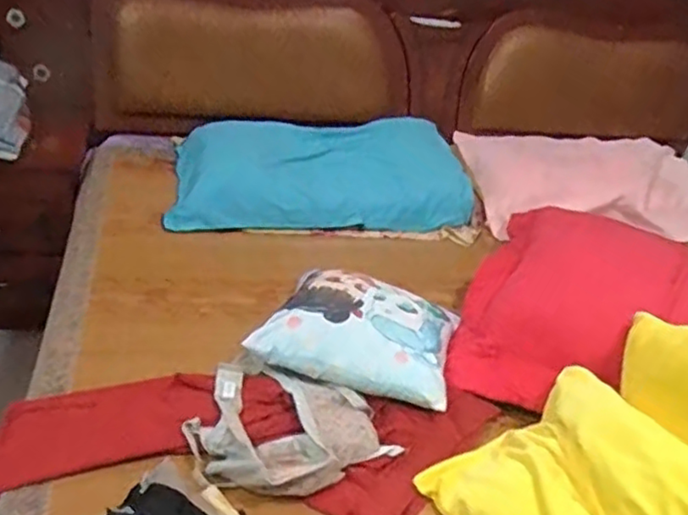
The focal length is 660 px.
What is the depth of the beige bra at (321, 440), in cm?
90.7
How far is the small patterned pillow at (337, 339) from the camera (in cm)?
105.8
